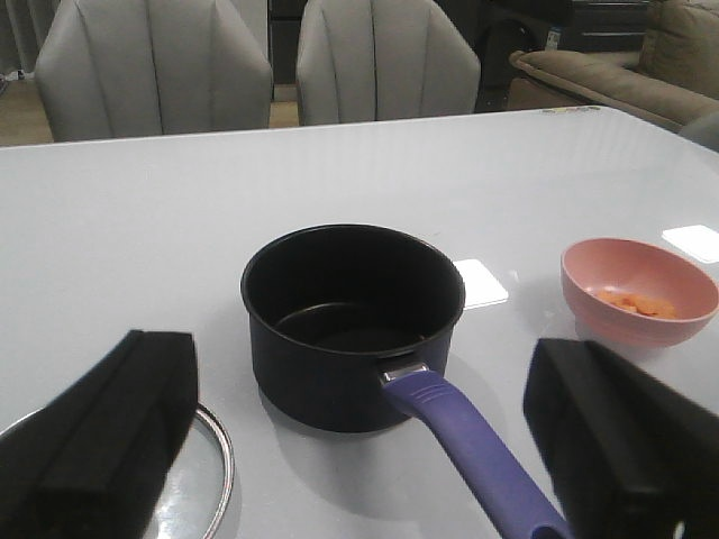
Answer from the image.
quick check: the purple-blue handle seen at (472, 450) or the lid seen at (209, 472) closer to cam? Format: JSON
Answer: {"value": "purple-blue handle"}
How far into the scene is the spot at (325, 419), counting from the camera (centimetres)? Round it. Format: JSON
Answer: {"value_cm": 39}
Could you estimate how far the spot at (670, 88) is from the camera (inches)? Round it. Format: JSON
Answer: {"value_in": 57}
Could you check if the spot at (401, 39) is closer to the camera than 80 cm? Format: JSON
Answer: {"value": false}
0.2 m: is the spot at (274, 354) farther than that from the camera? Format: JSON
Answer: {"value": true}
